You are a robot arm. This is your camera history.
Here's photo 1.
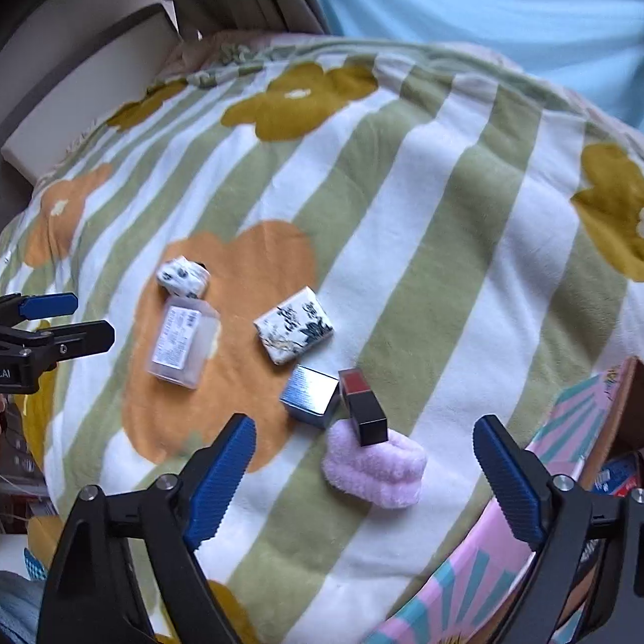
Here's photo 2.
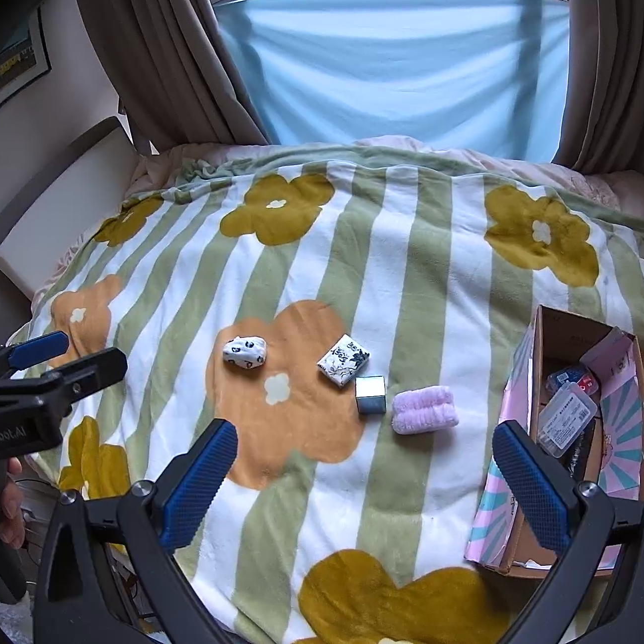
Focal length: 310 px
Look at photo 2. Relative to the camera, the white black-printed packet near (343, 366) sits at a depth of 0.423 metres.
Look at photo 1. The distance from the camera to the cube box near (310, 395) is 0.233 metres.
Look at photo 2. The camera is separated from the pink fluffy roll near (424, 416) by 0.349 metres.
